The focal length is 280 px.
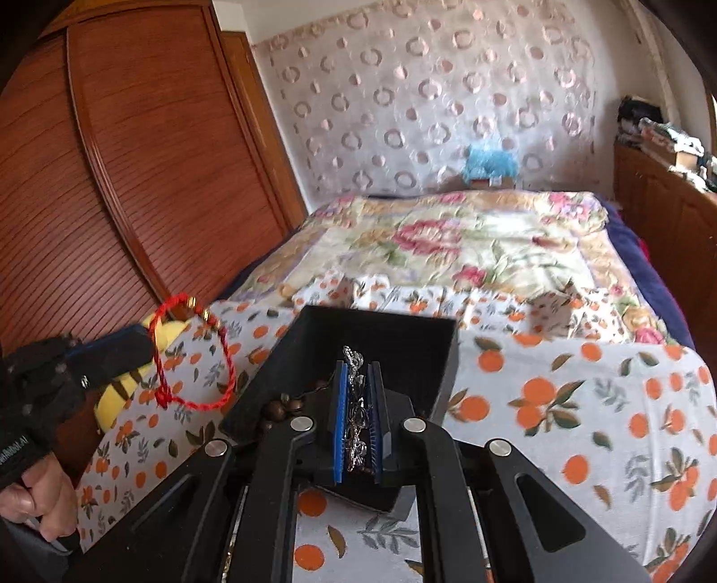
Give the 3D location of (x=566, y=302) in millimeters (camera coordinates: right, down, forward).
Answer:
(442, 1, 460)

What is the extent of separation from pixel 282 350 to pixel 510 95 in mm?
1951

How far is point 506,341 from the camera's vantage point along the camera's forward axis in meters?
0.209

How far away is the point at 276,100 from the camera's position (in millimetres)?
1688

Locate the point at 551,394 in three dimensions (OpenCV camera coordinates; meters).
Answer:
(0.145, 0.069, 0.160)

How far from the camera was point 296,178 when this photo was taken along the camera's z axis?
2.140 metres

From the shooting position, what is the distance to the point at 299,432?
2.92 inches

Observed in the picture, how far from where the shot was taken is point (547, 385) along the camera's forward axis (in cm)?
16.7

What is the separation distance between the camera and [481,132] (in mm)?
1449

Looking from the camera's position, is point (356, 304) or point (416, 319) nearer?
point (416, 319)

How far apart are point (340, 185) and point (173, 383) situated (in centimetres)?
206.0

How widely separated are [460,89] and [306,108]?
1128mm

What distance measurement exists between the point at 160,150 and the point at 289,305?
29.00 inches

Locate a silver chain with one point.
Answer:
(354, 404)

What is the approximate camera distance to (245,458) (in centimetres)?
6.9

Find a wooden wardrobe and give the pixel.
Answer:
[112, 180]

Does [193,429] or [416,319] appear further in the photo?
[193,429]

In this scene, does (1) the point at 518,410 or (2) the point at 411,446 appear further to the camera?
(1) the point at 518,410

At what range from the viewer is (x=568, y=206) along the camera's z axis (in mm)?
862

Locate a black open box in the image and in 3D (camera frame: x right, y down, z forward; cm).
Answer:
(430,354), at (5.5, 3.9, 19.9)

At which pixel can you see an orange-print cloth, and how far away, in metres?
(583,404), 0.142 metres
